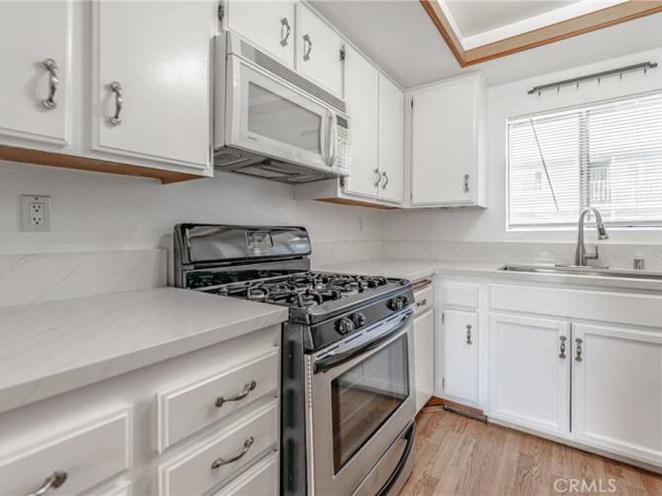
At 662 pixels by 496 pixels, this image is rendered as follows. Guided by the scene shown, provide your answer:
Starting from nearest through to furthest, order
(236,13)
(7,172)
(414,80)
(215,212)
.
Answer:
(7,172) → (236,13) → (215,212) → (414,80)

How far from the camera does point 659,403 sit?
165 cm

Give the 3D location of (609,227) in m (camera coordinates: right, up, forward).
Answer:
(1.82, 0.13, 2.32)

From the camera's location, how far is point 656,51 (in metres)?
2.17

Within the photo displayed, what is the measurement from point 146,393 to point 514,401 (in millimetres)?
1995

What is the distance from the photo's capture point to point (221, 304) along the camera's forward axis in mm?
1116

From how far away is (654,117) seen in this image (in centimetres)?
221

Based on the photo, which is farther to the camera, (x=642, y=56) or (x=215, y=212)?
(x=642, y=56)

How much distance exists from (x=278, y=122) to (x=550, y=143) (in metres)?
2.12

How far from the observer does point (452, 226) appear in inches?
112

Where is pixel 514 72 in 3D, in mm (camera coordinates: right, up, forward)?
(1278, 1220, 2456)

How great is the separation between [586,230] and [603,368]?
100cm

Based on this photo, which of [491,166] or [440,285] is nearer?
[440,285]

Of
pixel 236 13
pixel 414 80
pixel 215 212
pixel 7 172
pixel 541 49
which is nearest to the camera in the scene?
pixel 7 172

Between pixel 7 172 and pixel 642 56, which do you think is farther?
pixel 642 56

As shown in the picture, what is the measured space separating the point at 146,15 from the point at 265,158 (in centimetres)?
57

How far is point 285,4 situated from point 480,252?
210 centimetres

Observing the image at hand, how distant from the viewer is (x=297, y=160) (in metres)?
1.49

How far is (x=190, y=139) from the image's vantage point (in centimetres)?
115

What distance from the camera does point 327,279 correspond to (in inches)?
67.9

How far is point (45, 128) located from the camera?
32.5 inches

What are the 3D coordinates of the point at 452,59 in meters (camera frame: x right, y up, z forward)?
(0.77, 1.20, 2.23)

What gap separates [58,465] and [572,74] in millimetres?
3183
